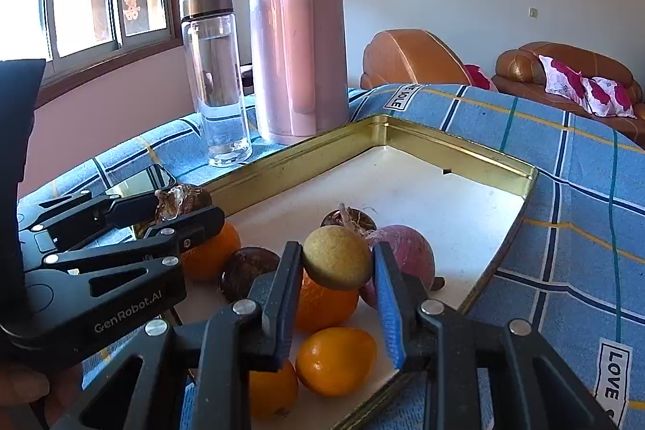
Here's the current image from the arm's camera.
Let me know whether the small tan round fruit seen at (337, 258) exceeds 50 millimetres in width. No
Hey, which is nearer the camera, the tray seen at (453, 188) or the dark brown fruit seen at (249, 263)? The dark brown fruit, it seems.
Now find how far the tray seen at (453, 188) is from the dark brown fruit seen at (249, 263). About 202 millimetres.
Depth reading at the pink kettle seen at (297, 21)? It's about 261 millimetres away.
